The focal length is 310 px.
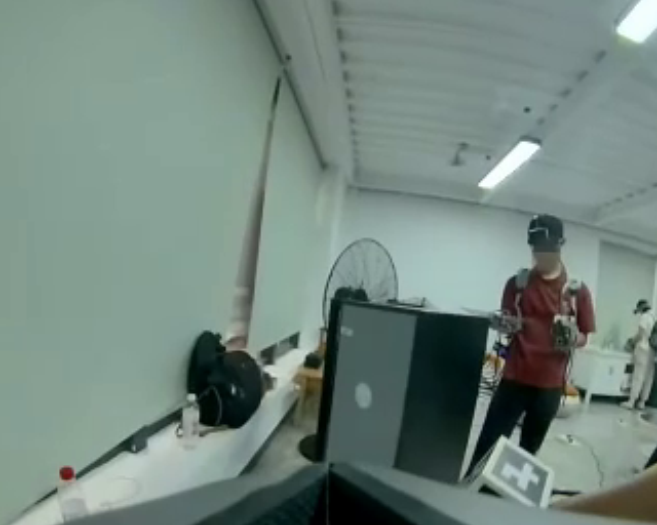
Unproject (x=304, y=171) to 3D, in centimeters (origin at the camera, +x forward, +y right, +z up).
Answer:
(283.9, -21.4, 84.5)

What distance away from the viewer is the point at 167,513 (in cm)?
5.8

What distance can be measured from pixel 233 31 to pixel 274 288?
1.670 meters

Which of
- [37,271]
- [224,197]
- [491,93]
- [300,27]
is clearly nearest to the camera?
[37,271]

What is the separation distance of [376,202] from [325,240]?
46.35 inches

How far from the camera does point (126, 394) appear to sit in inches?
34.22

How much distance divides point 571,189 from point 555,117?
5.617 ft

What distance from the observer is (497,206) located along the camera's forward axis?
13.466ft

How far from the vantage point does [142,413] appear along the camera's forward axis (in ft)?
3.108

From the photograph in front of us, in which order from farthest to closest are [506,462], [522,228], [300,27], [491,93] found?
[522,228], [491,93], [300,27], [506,462]

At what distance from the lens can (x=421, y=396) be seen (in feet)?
2.607

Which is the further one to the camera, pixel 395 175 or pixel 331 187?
pixel 395 175

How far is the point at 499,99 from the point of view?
229.7 cm

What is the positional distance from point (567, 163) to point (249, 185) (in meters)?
3.322

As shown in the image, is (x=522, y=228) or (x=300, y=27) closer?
(x=300, y=27)

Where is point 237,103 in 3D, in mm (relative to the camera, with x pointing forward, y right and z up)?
(1454, -443, 799)

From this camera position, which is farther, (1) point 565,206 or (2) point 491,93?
(1) point 565,206

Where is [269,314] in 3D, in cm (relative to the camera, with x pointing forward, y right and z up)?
(231.3, -45.0, -39.7)

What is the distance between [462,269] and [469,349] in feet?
11.153

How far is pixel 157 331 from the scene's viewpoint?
1.045 m

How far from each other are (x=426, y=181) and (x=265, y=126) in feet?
9.392

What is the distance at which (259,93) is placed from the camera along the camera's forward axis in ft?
5.567

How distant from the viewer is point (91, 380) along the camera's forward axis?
2.359ft
